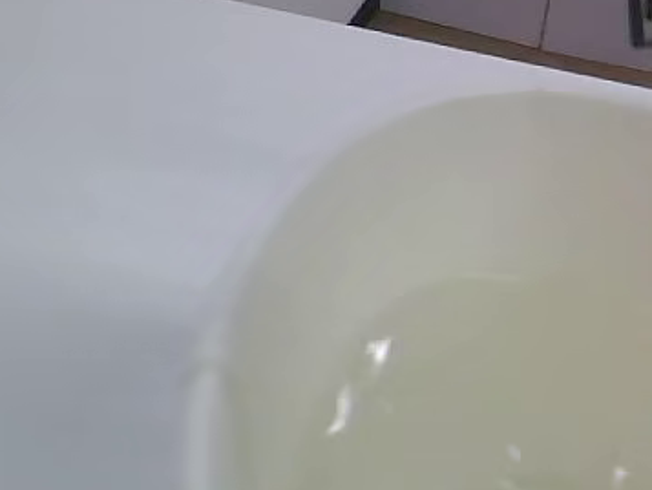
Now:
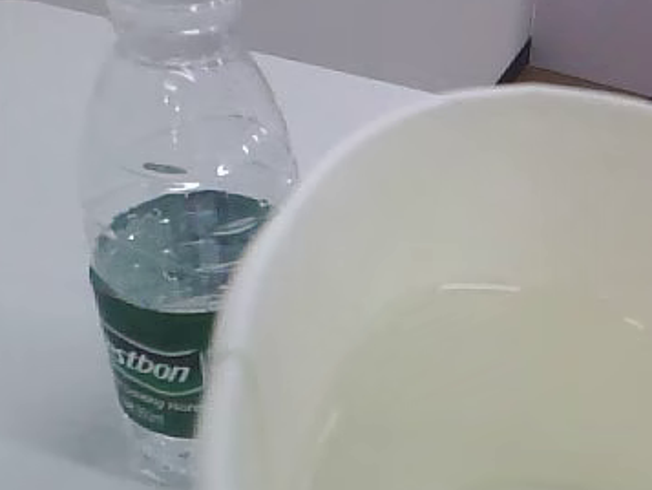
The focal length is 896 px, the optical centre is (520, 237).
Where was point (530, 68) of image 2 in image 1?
[383, 11]
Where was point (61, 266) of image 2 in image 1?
out of view
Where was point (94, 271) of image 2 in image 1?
out of view
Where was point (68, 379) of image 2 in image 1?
out of view
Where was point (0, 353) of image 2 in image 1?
out of view
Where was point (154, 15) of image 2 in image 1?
out of view
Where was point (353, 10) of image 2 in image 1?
out of view
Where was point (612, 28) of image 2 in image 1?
out of view
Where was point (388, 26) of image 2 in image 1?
out of view
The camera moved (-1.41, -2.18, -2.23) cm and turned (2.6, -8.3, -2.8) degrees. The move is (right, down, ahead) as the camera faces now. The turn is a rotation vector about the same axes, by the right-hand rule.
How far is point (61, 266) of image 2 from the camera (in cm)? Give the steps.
Match in image 1: out of view, so can't triangulate
Depth by eye ≈ 38.0 cm
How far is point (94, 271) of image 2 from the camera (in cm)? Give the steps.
Match in image 1: out of view, so can't triangulate
Depth by eye ≈ 26.1 cm
